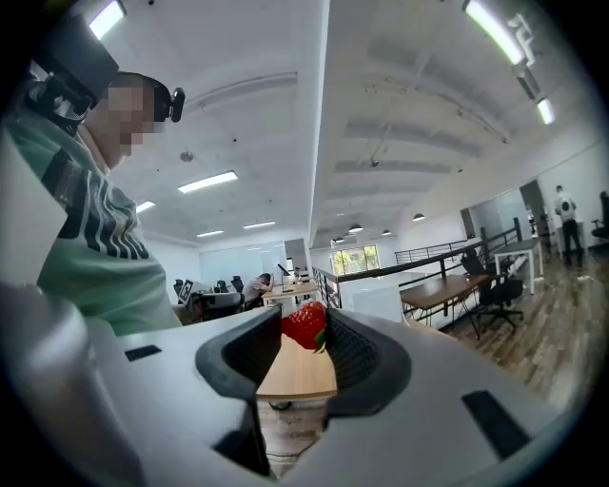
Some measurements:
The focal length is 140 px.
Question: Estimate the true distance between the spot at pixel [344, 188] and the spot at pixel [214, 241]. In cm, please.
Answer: 591.1 centimeters or so.

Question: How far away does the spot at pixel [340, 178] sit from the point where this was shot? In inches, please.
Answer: Roughly 168.0 inches.

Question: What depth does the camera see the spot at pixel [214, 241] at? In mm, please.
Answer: 5789 millimeters, roughly.

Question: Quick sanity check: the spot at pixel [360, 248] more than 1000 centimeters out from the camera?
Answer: No

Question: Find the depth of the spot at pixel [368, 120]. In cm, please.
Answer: Roughly 217.6 centimeters from the viewpoint.

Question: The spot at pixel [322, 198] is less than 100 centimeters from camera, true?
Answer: No

